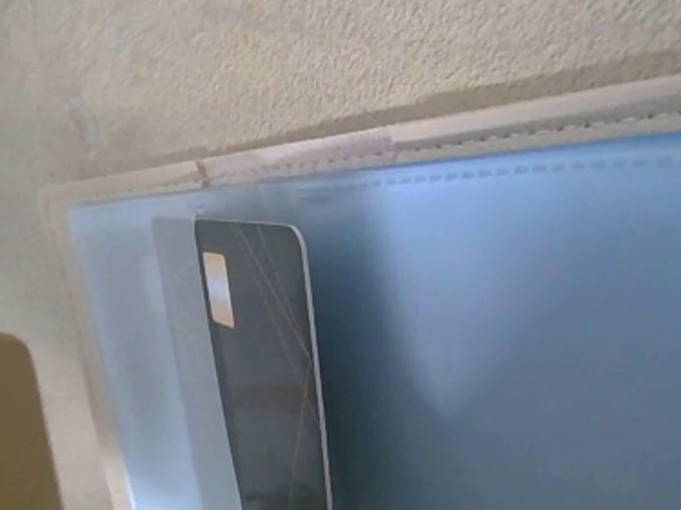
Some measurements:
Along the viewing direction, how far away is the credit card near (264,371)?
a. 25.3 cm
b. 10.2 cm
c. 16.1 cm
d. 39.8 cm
b

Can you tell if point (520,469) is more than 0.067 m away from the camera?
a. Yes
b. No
a

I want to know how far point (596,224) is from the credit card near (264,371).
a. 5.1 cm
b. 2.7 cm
a

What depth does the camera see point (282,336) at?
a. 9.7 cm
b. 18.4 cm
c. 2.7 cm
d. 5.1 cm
a

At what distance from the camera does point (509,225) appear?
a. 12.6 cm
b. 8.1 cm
b

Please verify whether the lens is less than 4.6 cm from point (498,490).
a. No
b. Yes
a

